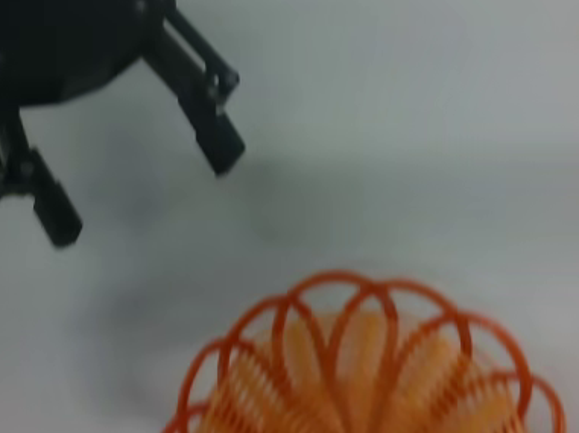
spatial distance the spot at <336, 268> to the spot at <196, 214> (metres): 0.066
dist the spot at <444, 113> to the spot at <160, 14> (metres): 0.189
the spot at <357, 348> vs the spot at <444, 113> farther: spot at <444, 113>
distance camera to the spot at <573, 310> (metres): 0.374
the spot at <336, 268> range from camera (metres): 0.384
